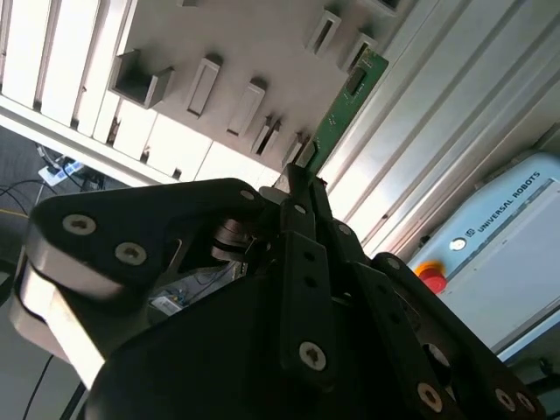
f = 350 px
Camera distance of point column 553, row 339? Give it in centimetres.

about 170.0 cm

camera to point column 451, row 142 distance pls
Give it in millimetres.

about 362 mm

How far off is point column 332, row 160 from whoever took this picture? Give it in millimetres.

about 380 mm

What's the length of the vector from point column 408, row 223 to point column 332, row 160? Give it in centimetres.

about 12.6 cm

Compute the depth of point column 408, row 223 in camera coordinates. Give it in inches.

about 16.5 in

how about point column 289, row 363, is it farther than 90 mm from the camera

no

